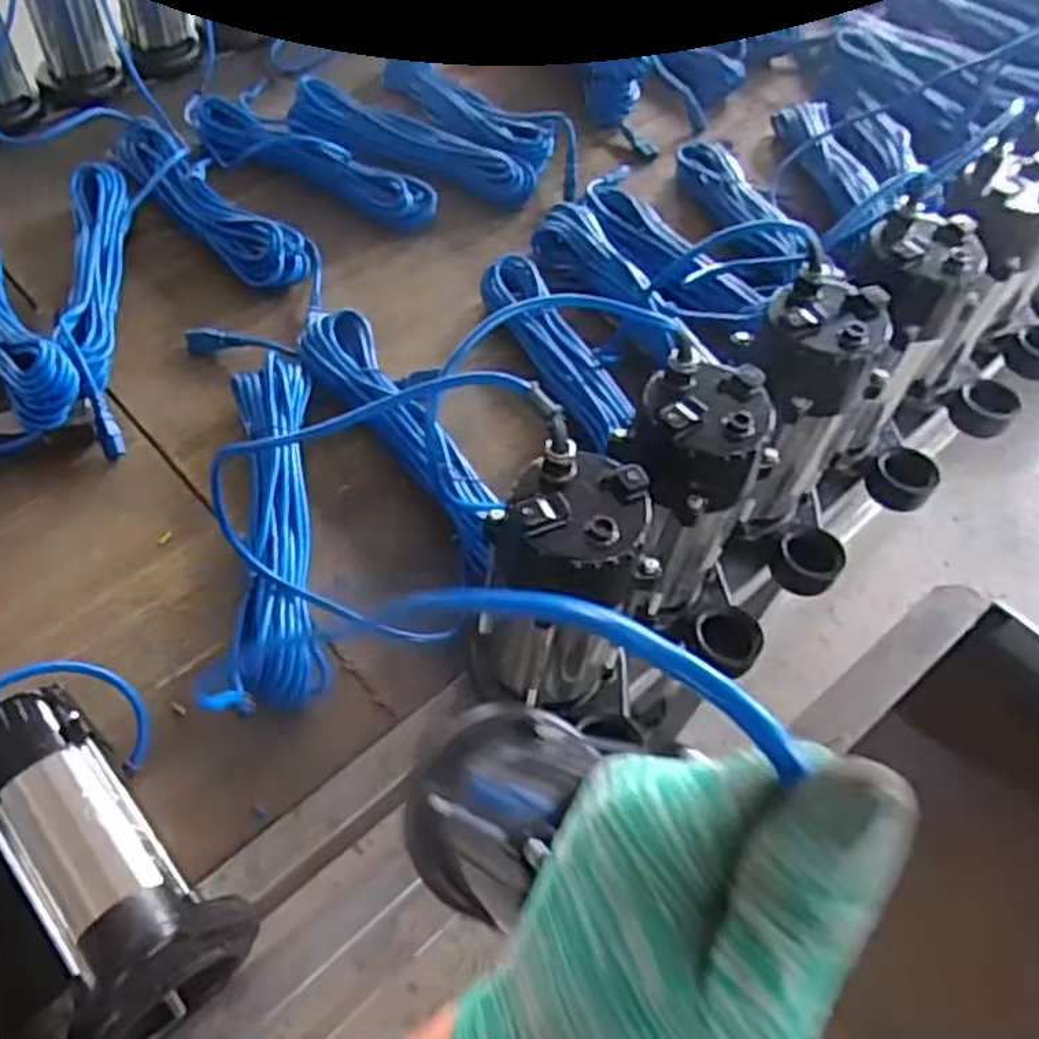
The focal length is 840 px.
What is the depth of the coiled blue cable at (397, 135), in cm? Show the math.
Endpoints: (292, 100), (531, 194)
Real size ≈ 34.1 cm
Size in the image = √((531 − 292)² + (194 − 100)²) = 257 px
Distance from the camera = focal length × real size ÷ size in the image = 840 × 34.1 ÷ 257 = 111.5 cm
